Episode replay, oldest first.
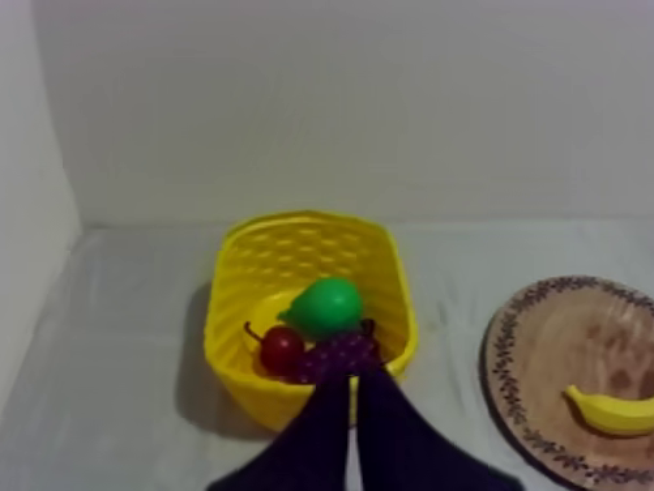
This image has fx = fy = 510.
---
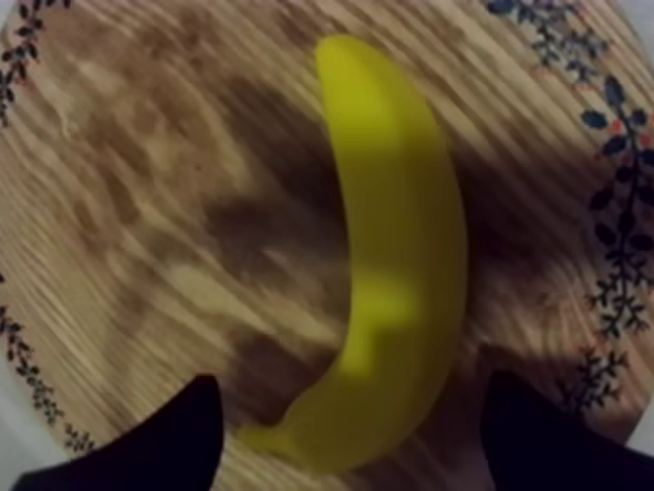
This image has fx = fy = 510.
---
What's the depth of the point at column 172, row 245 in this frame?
Roughly 0.214 meters from the viewpoint.
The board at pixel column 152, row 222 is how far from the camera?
0.213 meters from the camera.
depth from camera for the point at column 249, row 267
The depth is 0.204 meters.
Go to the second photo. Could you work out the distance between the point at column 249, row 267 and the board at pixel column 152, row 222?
I get 0.050 meters.
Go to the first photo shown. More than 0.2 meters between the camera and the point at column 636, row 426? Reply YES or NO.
YES
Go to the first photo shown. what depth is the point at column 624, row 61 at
Maybe 0.597 meters.
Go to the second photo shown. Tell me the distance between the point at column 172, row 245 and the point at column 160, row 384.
About 0.077 meters apart.
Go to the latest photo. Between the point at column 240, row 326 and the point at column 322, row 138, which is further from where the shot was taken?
Probably the point at column 240, row 326.
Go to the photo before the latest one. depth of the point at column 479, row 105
0.650 meters from the camera.
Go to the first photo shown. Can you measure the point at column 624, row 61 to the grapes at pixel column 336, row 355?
Around 0.570 meters, point to point.
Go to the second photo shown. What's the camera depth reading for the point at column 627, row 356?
Approximately 0.153 meters.
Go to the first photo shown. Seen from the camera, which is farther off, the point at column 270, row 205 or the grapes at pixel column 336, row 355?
The more distant is the point at column 270, row 205.
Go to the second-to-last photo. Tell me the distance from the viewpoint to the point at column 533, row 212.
I'd estimate 0.742 meters.
